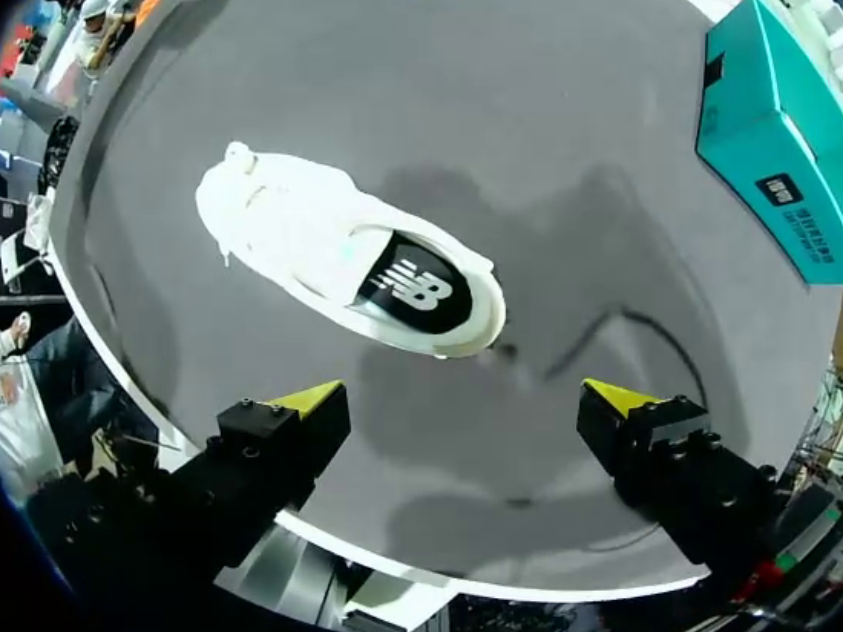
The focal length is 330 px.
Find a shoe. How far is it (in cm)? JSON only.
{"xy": [367, 263], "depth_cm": 18.8}
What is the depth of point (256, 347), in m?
0.27
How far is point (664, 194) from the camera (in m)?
0.30
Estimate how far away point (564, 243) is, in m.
0.29
